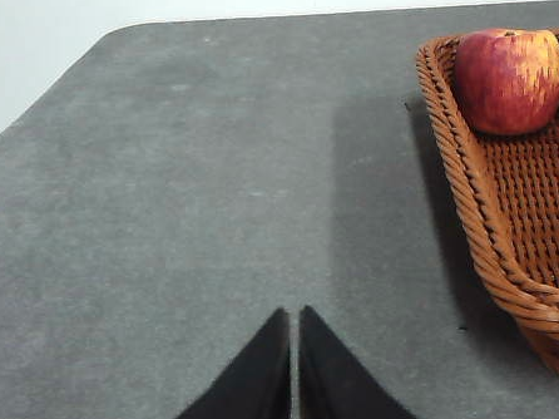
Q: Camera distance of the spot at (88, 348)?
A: about 28.1 cm
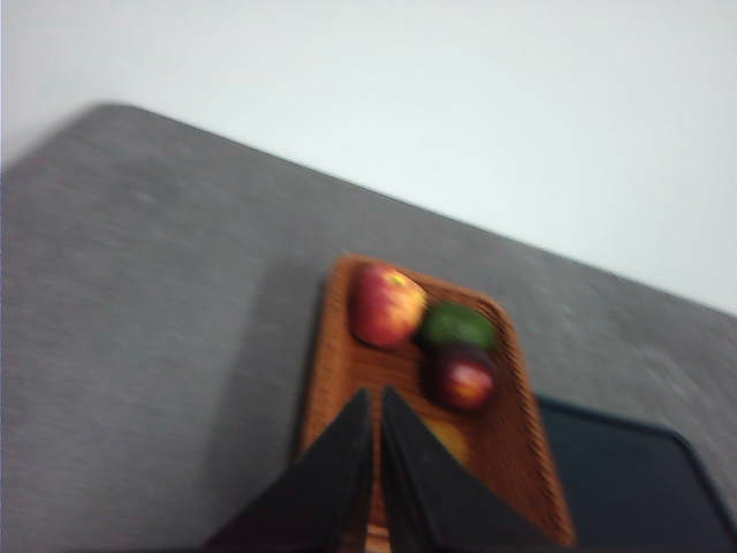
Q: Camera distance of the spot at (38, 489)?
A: about 31.5 cm
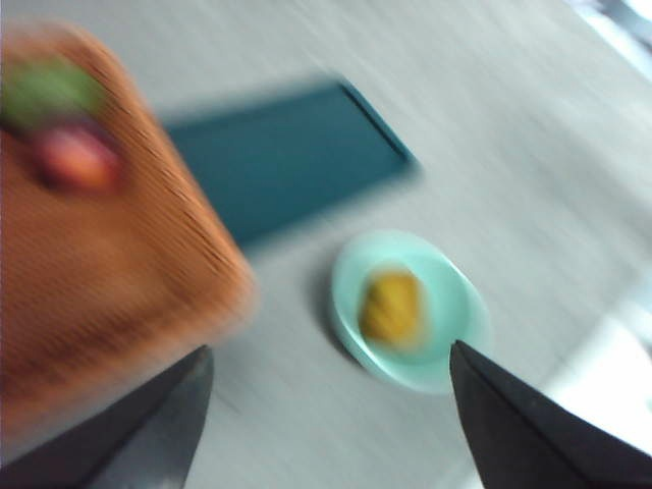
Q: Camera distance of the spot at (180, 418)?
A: about 10.0 cm
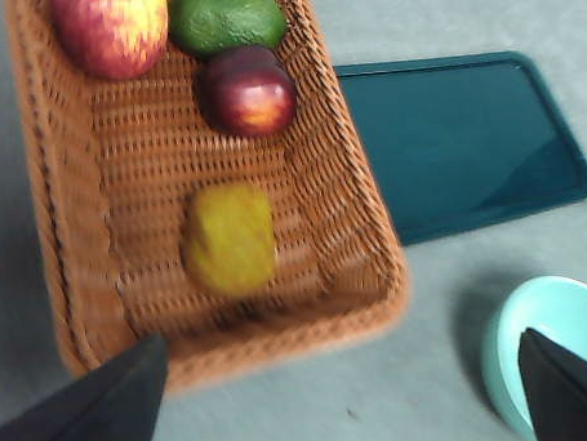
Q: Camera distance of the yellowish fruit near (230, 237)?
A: about 34.0 cm
